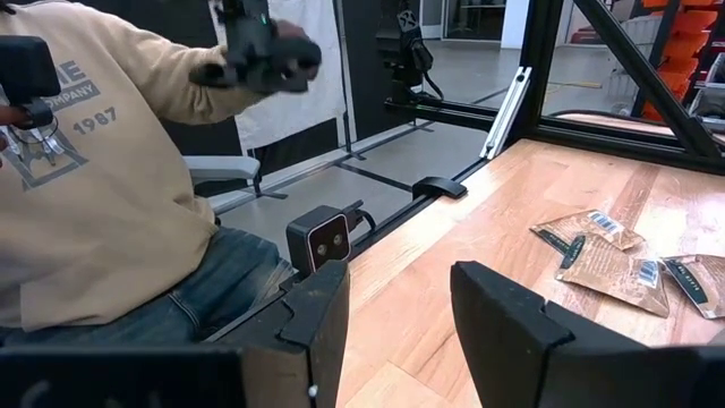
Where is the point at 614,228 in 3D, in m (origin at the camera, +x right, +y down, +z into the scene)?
(0.240, 0.022, 0.347)

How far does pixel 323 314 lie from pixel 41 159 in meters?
0.629

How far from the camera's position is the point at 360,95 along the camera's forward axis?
2607mm

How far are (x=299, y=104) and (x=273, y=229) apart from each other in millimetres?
851

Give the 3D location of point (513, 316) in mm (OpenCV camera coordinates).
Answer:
(28, 21, 69)

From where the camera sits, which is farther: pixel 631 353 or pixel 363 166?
pixel 363 166

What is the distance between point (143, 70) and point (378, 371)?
0.621m

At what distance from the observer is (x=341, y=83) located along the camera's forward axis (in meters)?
2.438

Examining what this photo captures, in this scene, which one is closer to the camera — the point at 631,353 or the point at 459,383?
the point at 631,353

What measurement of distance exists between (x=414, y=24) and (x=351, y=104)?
197.4 centimetres

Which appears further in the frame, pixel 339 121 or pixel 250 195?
pixel 339 121

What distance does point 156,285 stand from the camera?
0.630 metres

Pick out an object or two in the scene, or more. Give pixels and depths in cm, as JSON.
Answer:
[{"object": "sachets", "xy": [617, 258], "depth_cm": 30.7}]

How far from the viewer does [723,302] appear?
0.254 meters

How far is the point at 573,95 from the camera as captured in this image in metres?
3.192

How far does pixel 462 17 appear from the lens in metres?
4.726

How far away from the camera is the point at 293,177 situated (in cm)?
237.4

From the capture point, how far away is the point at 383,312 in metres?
0.276
